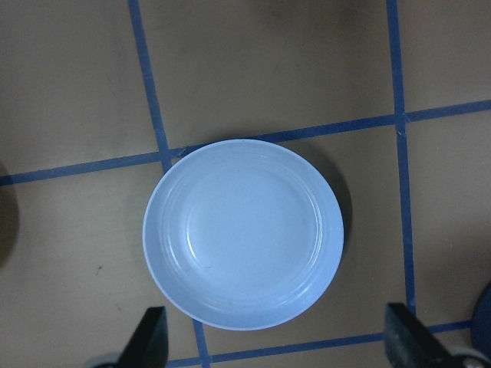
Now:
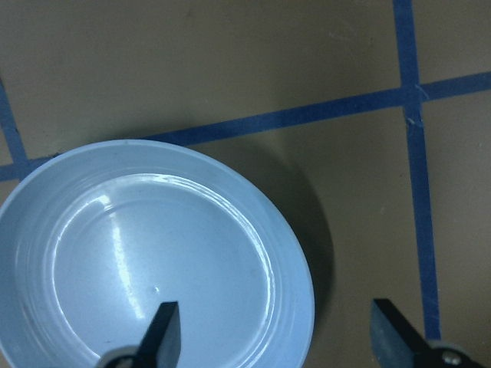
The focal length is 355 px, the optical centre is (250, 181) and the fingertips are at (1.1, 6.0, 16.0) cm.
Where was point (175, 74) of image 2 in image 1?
[265, 101]
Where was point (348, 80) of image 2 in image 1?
[364, 109]
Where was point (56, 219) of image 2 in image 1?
[187, 187]
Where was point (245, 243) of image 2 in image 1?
[301, 203]
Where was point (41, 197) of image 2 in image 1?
[181, 173]
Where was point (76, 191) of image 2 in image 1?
[200, 170]
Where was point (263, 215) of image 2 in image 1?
[316, 185]
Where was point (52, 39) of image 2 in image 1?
[191, 77]
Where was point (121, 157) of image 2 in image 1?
[232, 149]
